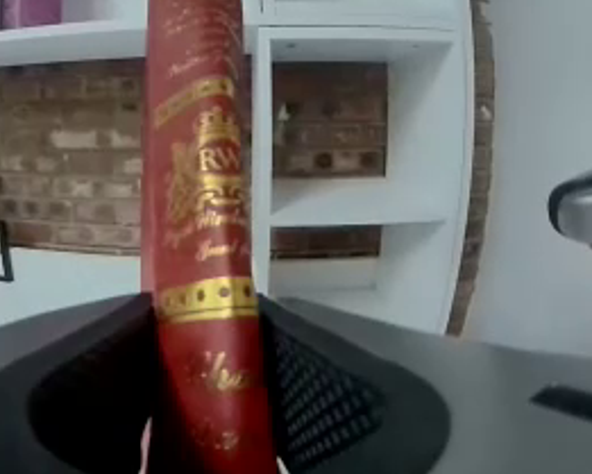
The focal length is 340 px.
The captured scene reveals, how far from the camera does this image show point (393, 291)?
704 millimetres

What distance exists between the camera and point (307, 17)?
1.205ft

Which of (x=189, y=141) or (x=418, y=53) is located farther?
(x=418, y=53)

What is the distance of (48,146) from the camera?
0.617 meters

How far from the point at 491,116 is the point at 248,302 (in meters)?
0.911

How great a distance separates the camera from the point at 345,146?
2.463ft

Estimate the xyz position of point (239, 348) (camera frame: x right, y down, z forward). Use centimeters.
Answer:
(-1.4, 3.0, 9.3)

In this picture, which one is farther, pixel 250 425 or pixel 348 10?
pixel 348 10

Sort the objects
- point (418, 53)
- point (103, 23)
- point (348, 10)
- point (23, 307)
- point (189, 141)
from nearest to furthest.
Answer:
1. point (189, 141)
2. point (103, 23)
3. point (348, 10)
4. point (418, 53)
5. point (23, 307)

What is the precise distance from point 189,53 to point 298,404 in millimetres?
98

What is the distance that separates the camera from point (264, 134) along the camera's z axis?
0.413m

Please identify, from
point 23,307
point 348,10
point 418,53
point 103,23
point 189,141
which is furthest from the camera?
point 23,307

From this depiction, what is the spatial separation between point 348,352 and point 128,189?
0.730 meters

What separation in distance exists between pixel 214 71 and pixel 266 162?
13.50 inches

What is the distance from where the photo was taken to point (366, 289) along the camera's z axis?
773 mm

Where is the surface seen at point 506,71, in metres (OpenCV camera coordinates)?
(0.516, -0.344, 0.727)

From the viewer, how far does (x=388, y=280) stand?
2.371ft

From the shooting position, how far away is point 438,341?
78 millimetres

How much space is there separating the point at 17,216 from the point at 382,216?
0.800 meters

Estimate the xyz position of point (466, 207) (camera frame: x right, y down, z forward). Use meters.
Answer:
(0.249, -0.033, 0.511)

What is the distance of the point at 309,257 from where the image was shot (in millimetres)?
814

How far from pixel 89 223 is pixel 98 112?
264mm
